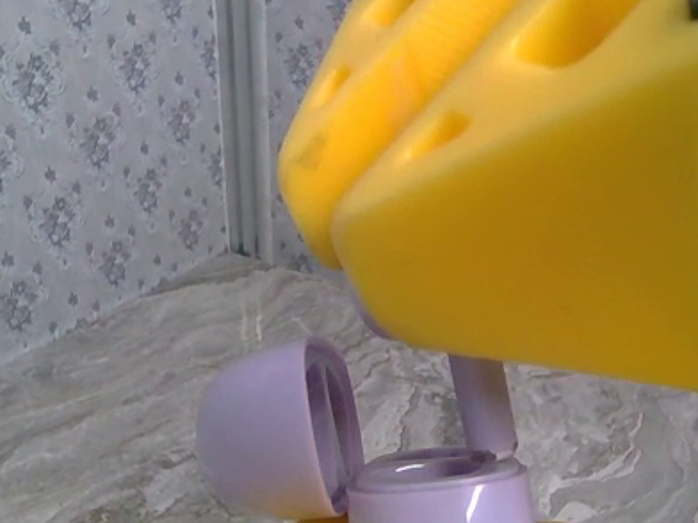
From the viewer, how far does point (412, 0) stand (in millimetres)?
85

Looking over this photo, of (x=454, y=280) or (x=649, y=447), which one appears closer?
(x=454, y=280)

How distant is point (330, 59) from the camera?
8.7cm

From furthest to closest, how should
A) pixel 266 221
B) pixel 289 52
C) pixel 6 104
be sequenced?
pixel 266 221 → pixel 289 52 → pixel 6 104

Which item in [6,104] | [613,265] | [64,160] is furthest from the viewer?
[64,160]

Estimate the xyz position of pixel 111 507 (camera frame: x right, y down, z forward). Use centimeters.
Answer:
(-16.3, 17.0, 49.5)

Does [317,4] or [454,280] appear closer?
[454,280]

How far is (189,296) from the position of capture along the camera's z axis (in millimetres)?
788

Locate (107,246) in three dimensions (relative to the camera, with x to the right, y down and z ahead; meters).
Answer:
(-0.249, -0.015, 0.769)

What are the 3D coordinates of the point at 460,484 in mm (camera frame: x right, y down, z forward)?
(11, 22, 66)

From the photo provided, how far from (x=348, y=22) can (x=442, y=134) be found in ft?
0.12

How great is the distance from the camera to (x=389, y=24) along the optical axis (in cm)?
8.6

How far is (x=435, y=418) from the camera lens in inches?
23.17

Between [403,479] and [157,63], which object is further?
[157,63]

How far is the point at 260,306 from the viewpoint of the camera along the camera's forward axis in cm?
76.8

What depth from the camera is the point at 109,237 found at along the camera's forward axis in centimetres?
76.9

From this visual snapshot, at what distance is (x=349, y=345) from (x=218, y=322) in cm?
14.1

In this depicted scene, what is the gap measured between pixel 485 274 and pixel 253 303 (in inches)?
28.66

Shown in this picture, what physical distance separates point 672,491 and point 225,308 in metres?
0.48

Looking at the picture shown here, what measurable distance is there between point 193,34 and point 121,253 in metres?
0.25

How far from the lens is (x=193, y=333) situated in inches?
28.10

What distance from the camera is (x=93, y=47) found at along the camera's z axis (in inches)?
27.65

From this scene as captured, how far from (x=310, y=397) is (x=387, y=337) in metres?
0.02
